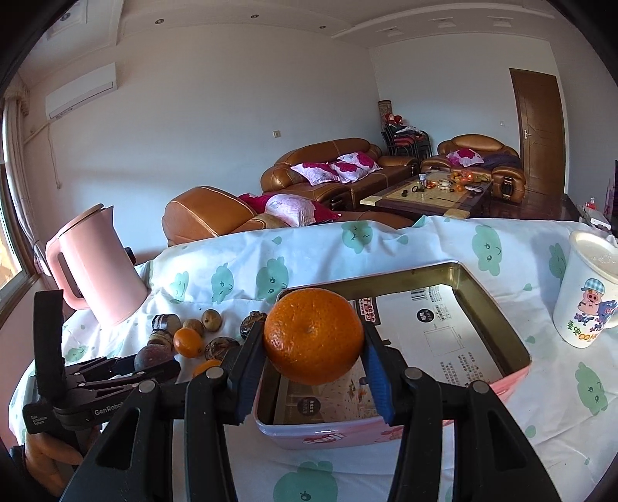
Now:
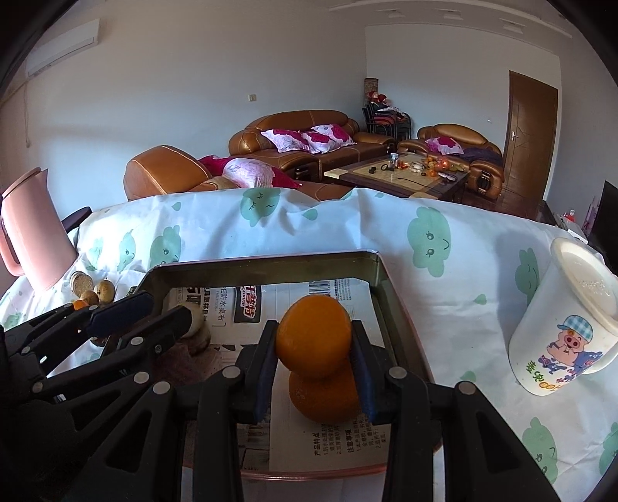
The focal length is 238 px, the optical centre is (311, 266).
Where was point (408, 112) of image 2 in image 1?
[424, 129]
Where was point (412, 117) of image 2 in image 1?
[429, 133]
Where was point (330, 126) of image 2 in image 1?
[355, 154]
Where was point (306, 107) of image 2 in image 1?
[328, 138]
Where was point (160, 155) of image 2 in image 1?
[202, 195]
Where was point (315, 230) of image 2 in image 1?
[409, 251]
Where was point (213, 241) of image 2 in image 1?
[322, 268]
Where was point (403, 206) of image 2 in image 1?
[465, 226]
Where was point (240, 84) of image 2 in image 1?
[263, 121]
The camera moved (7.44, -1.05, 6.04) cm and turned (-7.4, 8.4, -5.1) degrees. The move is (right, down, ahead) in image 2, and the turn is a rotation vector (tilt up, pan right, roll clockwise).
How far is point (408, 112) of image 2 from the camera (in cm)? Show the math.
Match in image 1: (424, 129)
Lens distortion: too large to triangulate
Estimated depth: about 325.2 cm
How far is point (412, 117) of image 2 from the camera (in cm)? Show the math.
Match in image 1: (429, 133)
Lens distortion: too large to triangulate
Estimated depth: about 325.5 cm
